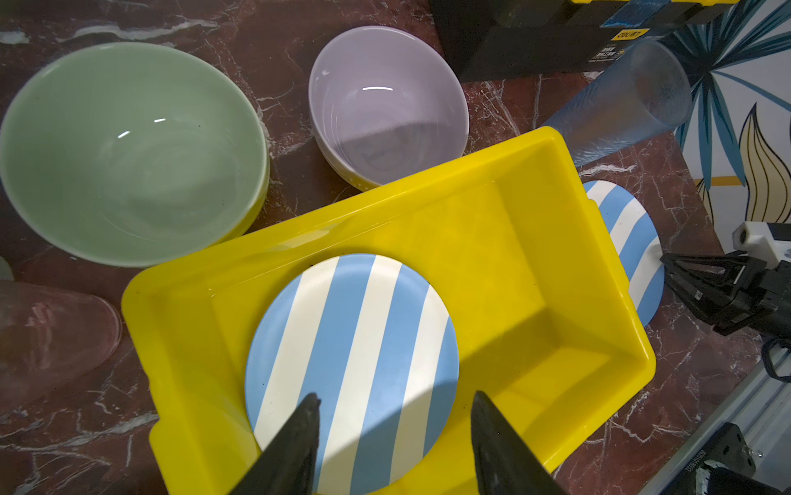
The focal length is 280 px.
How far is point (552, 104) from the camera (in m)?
0.413
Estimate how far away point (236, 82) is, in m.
0.287
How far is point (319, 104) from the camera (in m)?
0.253
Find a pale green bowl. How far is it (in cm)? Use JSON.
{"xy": [128, 149], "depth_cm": 23.0}
